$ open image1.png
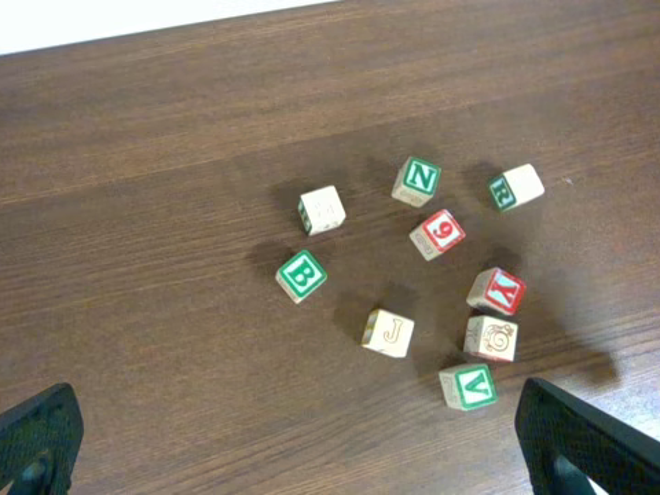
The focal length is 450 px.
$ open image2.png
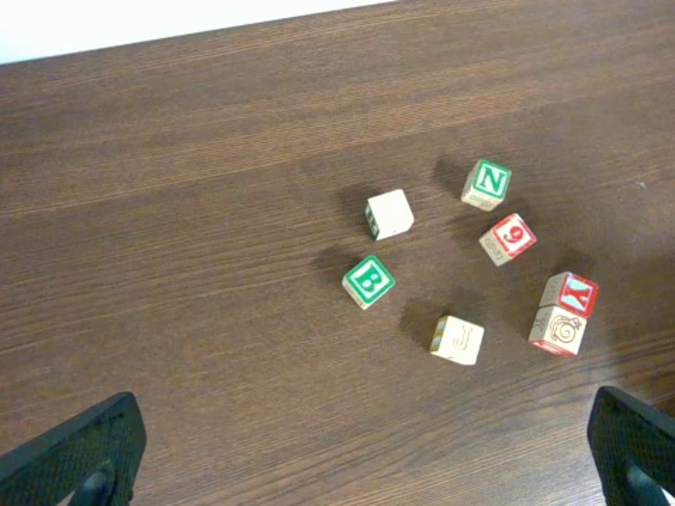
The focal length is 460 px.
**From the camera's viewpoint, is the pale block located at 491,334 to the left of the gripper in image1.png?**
no

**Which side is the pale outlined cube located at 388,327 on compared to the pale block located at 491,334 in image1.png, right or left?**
left

